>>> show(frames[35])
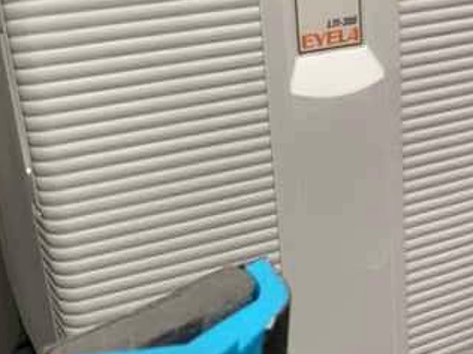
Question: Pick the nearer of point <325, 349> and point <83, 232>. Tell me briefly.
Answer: Point <83, 232>, it seems.

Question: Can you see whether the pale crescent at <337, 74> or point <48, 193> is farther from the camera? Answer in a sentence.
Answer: The pale crescent at <337, 74> sits farther back.

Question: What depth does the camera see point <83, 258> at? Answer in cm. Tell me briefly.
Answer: Close to 30.2 centimetres.

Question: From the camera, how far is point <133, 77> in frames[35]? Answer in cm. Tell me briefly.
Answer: About 29.4 centimetres from the camera.

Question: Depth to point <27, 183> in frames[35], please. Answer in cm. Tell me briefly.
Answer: Around 30.0 centimetres.

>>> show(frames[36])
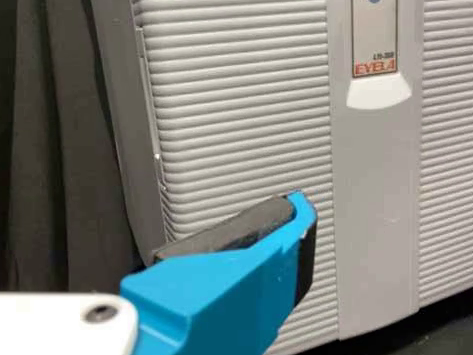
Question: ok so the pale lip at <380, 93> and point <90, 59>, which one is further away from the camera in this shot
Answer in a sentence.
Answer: Point <90, 59> is the more distant one.

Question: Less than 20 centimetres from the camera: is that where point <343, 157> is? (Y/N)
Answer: N

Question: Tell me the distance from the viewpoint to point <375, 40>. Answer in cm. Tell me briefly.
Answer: Around 29.4 centimetres.

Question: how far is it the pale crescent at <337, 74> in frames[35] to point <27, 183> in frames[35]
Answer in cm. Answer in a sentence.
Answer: It comes to 15.7 centimetres.

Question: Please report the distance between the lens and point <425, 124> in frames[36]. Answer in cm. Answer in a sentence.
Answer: The depth is 32.6 centimetres.

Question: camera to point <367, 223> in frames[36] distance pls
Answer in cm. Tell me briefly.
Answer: About 32.9 centimetres.

